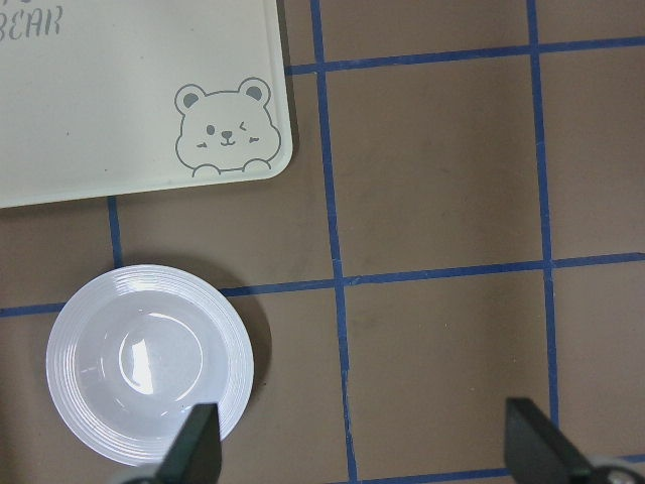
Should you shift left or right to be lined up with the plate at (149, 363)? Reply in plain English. Hmm, left.
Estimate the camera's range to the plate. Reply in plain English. Roughly 53.1 cm from the viewpoint.
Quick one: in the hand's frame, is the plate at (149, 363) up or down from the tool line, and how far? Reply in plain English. Move 12.0 cm down.
